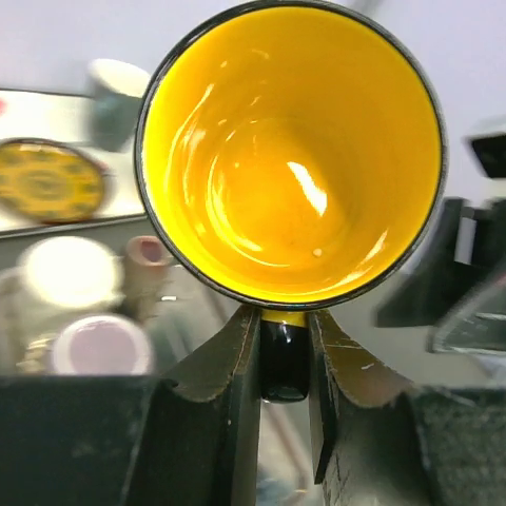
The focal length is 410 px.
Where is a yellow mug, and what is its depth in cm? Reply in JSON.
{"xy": [290, 148], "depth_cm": 14.0}
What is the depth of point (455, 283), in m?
0.32
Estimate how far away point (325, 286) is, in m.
0.12
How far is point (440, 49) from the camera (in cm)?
76.8
